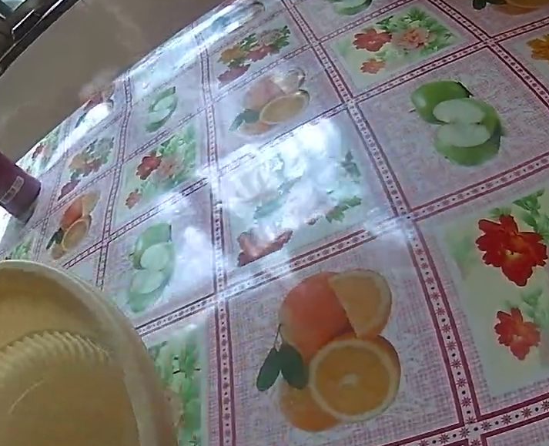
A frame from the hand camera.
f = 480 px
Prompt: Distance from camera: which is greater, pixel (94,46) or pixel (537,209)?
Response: Pixel (94,46).

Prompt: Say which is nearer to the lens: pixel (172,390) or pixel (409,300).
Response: Pixel (409,300).

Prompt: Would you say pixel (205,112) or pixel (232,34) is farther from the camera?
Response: Pixel (232,34).

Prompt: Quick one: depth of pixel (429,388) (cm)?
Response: 19.6 centimetres.

